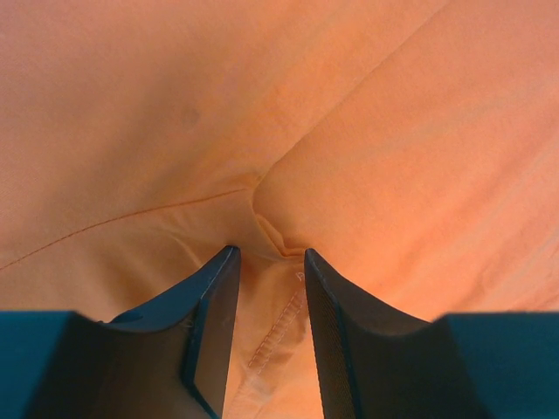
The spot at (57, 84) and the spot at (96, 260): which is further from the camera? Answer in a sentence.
The spot at (96, 260), it's more distant.
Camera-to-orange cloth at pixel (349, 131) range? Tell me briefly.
Around 5.7 in.
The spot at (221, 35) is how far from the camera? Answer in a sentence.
I'd estimate 4.7 in.
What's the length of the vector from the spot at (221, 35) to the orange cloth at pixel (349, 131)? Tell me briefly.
About 2.5 in.
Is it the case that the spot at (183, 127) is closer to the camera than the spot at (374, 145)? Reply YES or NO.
YES
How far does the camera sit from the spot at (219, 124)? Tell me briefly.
5.1 in from the camera.
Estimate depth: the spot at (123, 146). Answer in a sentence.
The spot at (123, 146) sits about 5.0 in away.
